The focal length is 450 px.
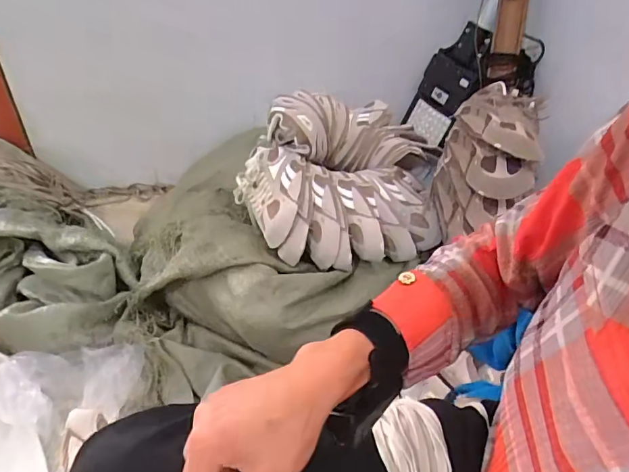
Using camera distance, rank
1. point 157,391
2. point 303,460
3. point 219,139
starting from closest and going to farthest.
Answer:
1. point 303,460
2. point 157,391
3. point 219,139

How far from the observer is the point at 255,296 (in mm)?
730

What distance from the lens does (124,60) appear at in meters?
1.25

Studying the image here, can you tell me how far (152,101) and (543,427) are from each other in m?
1.46

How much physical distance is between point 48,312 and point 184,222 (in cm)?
29.6

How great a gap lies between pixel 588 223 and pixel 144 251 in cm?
93.8

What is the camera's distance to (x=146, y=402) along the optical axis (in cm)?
81.4

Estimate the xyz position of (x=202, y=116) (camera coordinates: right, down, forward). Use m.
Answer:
(-0.377, -0.402, 1.524)

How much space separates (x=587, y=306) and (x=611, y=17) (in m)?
1.65

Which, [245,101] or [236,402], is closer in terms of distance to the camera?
[236,402]

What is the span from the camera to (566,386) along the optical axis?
19.3 cm

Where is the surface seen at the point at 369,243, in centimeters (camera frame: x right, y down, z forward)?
(10.2, 1.3, 82.7)

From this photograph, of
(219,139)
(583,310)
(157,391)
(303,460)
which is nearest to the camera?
(583,310)

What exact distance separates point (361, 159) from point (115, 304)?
58.5 cm

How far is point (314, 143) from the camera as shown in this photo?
0.92 meters

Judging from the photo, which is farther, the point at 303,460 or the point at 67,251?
the point at 67,251

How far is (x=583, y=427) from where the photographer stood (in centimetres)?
18.4

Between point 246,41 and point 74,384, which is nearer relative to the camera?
point 74,384

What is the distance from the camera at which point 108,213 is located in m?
1.26

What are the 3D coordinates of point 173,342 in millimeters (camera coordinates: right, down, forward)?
(-263, 200, 851)

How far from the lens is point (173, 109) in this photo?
4.812 feet

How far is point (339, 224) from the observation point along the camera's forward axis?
2.745 feet

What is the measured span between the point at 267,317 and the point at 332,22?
744 millimetres
